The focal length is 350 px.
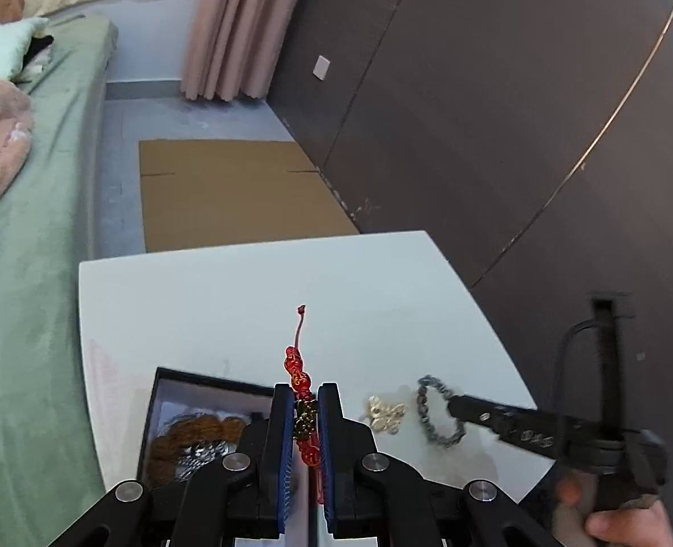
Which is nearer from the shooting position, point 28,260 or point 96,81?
point 28,260

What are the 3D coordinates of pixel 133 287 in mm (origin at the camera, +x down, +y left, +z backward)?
(10, 177, -270)

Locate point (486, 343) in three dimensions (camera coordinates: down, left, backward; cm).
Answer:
(8.2, -18.5, -39.6)

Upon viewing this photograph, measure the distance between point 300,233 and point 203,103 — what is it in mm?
947

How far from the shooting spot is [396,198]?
1021mm

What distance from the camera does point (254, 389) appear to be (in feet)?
0.672

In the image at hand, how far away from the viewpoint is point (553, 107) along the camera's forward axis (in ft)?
1.901

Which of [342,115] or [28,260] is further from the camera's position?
[342,115]

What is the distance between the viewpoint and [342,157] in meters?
1.210

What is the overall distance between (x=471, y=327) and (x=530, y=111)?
55.0cm

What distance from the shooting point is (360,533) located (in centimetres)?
5.9

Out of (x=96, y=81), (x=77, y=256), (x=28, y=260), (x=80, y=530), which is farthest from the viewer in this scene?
(x=96, y=81)

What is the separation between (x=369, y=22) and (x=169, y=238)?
0.968 metres

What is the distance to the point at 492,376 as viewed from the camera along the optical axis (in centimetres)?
36.6

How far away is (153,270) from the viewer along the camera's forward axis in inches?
11.40

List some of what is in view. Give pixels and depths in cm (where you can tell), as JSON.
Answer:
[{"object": "red beaded cord bracelet", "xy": [299, 368]}, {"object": "open black jewellery box", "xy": [210, 386], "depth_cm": 19.8}, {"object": "white desk", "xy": [245, 294], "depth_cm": 31.3}]

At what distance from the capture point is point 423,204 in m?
0.940

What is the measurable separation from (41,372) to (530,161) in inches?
34.08
